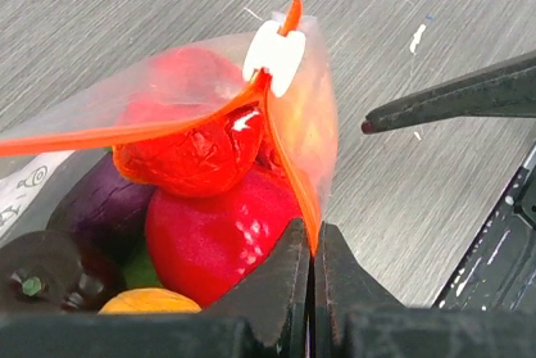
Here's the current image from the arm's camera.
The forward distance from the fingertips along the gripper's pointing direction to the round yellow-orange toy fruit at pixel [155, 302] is 0.005 metres.
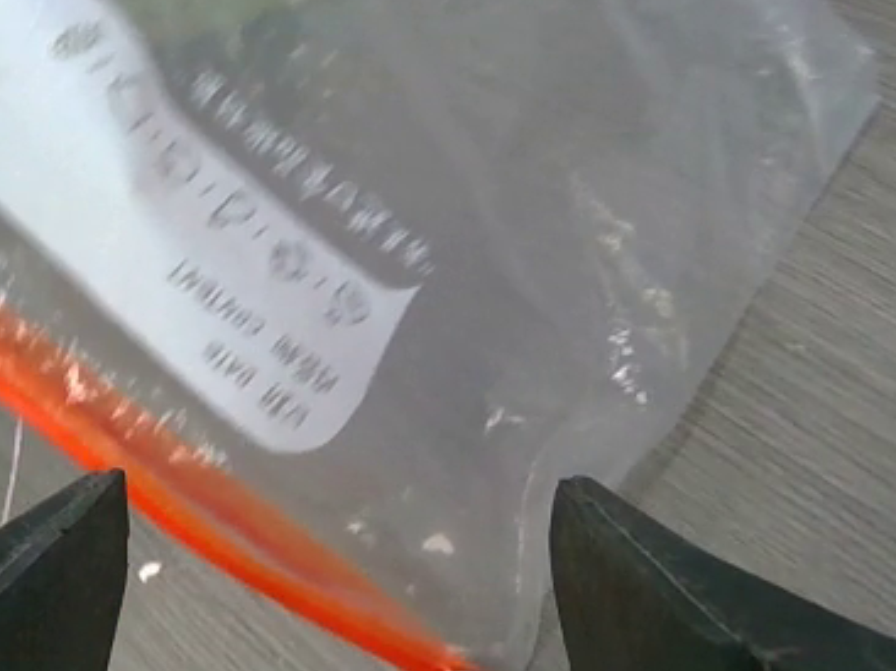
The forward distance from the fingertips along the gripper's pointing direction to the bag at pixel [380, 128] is 0.231 metres.
